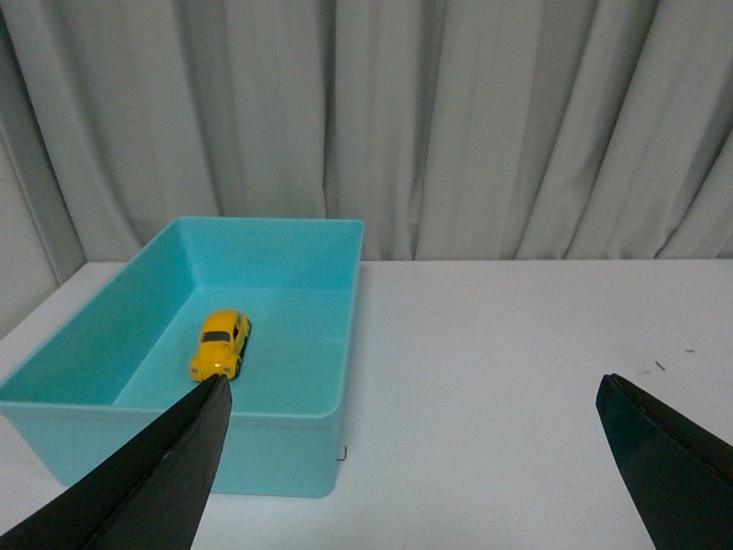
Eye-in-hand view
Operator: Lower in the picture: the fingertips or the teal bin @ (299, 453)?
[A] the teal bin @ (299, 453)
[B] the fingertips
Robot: A
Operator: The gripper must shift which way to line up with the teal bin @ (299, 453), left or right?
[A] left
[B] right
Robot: A
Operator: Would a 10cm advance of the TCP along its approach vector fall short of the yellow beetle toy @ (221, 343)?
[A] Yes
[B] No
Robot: A
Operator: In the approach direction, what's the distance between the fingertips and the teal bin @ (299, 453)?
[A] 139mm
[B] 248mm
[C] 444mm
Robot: A
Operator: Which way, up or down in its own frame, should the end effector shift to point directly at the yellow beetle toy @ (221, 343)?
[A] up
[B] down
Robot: B
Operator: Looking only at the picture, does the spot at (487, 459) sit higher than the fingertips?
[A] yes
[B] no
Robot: B
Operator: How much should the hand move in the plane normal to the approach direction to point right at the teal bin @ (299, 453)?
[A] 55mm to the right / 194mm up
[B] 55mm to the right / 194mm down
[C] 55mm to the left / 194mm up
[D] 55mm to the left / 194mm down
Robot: D
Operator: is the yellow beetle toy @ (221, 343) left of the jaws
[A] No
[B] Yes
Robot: B
